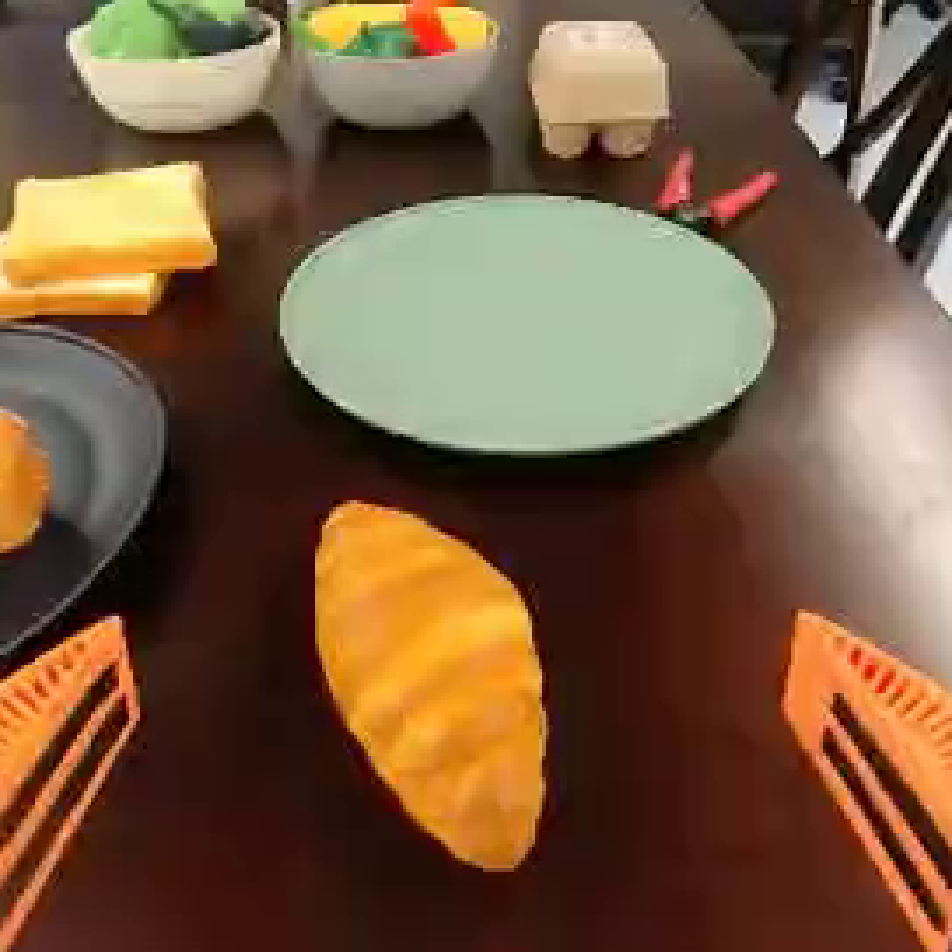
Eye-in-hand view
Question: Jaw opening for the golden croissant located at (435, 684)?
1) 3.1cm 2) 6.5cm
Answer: 2) 6.5cm

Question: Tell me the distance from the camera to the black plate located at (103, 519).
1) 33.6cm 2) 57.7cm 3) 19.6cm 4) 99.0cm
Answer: 1) 33.6cm

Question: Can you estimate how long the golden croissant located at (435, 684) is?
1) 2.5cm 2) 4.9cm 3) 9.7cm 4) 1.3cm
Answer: 3) 9.7cm

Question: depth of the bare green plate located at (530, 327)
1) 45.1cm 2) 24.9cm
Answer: 1) 45.1cm

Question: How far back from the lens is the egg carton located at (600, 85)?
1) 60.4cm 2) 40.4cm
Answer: 1) 60.4cm

